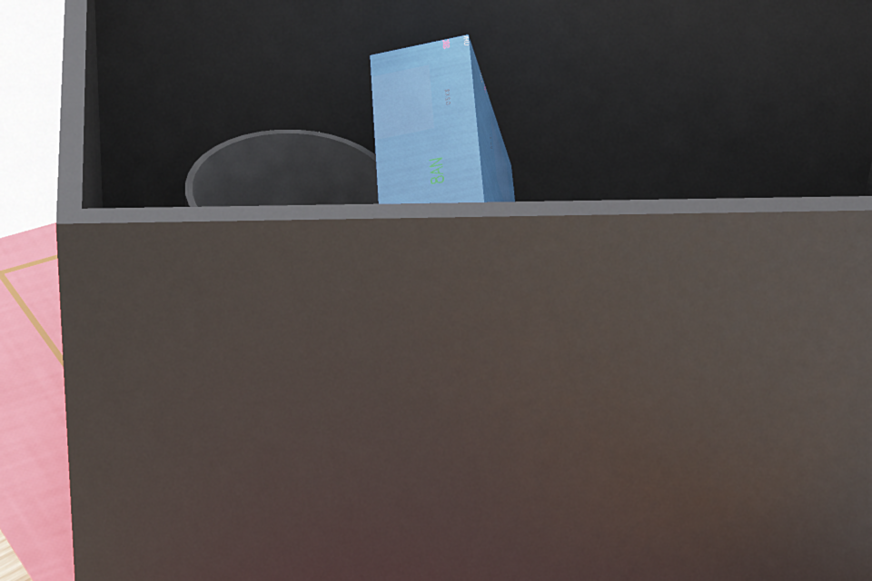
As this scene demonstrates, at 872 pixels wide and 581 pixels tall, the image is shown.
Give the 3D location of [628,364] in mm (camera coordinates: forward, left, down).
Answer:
(829, -69, 27)

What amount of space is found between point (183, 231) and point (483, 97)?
0.795 ft

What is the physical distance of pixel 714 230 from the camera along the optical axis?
2.613 ft

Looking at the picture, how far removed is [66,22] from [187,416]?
0.161 m

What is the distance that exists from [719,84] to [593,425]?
27.2 centimetres

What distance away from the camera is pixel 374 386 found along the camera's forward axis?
0.823m

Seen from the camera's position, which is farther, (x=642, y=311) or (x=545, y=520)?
(x=545, y=520)

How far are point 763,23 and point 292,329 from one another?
0.341 metres

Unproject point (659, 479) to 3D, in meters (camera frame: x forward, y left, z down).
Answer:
(0.865, -0.084, 0.071)

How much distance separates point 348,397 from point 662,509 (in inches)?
5.33

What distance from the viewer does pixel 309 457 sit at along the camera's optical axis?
33.06 inches

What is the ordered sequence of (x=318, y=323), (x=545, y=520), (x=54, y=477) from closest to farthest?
(x=318, y=323) → (x=545, y=520) → (x=54, y=477)

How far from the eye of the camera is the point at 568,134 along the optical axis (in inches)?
42.18

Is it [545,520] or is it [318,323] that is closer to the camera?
[318,323]

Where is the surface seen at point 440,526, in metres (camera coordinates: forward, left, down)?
(0.868, -0.002, 0.089)

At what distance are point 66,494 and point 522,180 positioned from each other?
0.859 feet

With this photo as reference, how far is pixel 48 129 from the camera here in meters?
2.706

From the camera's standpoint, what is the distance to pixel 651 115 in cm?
107.0

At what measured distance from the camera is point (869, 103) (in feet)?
3.539

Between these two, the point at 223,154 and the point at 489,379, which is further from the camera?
the point at 223,154

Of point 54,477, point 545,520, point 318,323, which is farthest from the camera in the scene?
point 54,477

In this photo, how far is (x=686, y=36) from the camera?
1046 mm

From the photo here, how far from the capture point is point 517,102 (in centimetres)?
105.7
